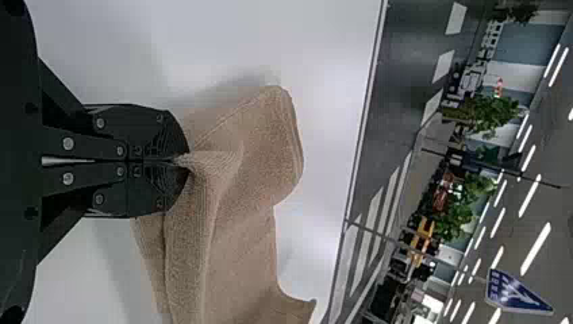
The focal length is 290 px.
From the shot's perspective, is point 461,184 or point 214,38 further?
point 461,184

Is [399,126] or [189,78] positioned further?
[399,126]

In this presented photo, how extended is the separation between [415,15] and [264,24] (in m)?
4.22

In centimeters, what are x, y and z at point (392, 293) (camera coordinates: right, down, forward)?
(292.1, 367.4, 802.6)

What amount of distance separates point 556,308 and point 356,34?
5605 mm

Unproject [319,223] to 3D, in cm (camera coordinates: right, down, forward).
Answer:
(6.4, 12.1, 56.7)

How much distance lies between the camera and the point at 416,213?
9779 mm

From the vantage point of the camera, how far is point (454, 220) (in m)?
9.80

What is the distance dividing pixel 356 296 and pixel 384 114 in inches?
152.48

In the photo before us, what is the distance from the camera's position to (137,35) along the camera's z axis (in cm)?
20.1

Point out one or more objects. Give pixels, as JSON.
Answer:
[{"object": "towel", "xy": [237, 176]}]

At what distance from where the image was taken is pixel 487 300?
264.3cm

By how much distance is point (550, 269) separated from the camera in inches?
182.60

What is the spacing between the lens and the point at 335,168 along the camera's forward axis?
545mm

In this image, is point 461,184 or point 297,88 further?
point 461,184

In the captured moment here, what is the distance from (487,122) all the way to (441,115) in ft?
3.96

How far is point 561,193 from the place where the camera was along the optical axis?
5336 millimetres

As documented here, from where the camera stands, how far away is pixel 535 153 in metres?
8.23
